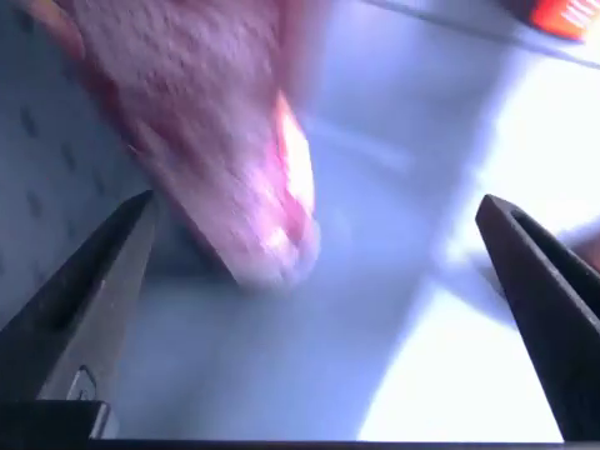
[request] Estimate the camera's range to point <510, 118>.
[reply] 26.7 cm
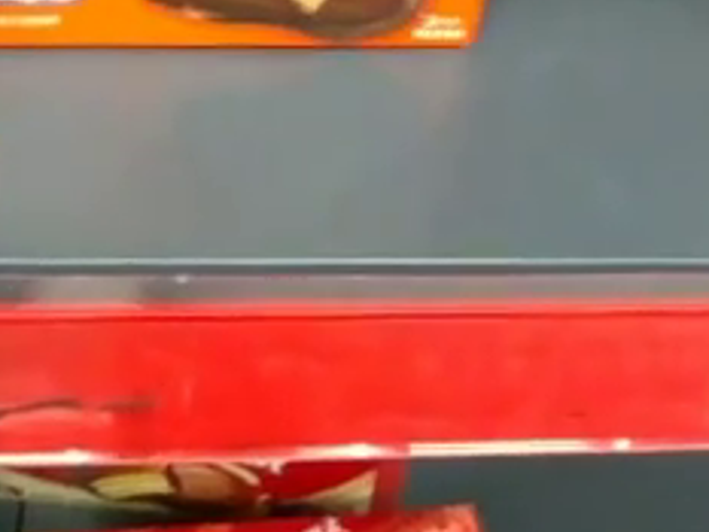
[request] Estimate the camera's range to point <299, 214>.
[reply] 24.0 cm
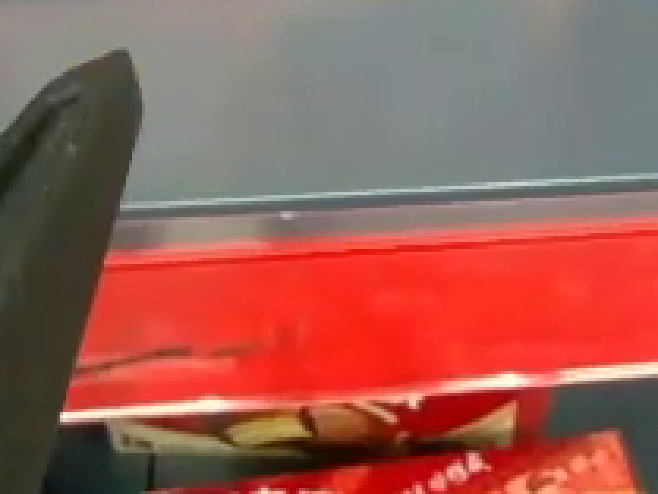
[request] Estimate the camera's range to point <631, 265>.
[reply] 23.4 cm
